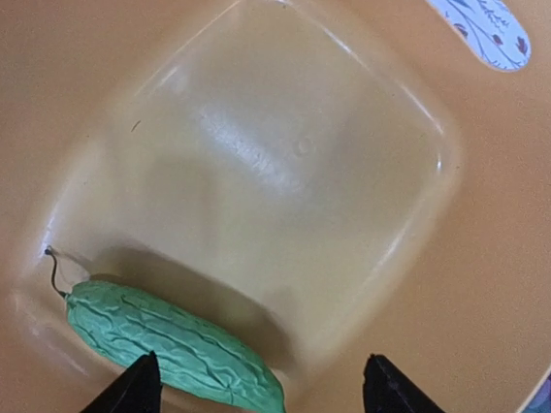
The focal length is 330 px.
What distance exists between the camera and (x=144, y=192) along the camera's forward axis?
0.535 ft

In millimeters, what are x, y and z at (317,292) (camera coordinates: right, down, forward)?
(24, 49, 185)

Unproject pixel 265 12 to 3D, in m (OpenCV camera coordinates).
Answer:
(-0.005, -0.110, 0.165)

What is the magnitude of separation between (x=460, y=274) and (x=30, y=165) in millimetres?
217

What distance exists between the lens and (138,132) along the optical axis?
0.521 feet

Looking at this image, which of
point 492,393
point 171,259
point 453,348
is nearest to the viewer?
point 492,393

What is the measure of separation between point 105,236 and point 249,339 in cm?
10.1

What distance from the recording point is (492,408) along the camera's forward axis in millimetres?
91

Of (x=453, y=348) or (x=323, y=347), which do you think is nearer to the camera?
(x=453, y=348)

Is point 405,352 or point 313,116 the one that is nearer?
point 405,352

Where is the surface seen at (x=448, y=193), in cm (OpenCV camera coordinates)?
(10.9, -0.8, 18.9)

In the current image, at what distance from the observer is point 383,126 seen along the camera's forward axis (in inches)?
7.14

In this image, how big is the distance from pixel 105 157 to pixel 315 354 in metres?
0.165

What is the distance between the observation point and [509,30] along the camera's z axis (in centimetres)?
19.5

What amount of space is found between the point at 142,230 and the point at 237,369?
86 mm

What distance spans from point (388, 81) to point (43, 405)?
10.69 inches

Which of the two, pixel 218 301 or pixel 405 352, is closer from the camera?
pixel 405 352

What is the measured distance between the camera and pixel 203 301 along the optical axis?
0.572 feet

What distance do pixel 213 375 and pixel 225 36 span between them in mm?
172

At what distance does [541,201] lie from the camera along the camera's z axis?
12.4 centimetres

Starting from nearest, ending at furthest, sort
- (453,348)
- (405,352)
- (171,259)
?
(453,348) < (405,352) < (171,259)

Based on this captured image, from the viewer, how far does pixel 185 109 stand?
0.162 metres

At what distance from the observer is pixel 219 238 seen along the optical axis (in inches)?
6.79
